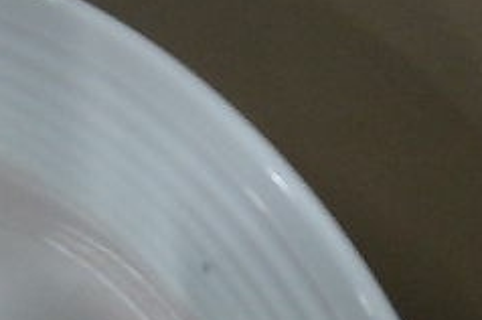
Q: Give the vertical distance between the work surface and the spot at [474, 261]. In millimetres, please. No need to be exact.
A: 0
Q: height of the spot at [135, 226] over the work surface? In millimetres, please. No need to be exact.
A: 31
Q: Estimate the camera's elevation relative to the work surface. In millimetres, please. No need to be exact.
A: 154
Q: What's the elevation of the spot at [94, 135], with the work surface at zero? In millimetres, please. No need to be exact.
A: 33
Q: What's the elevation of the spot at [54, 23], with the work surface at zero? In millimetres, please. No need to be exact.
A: 35
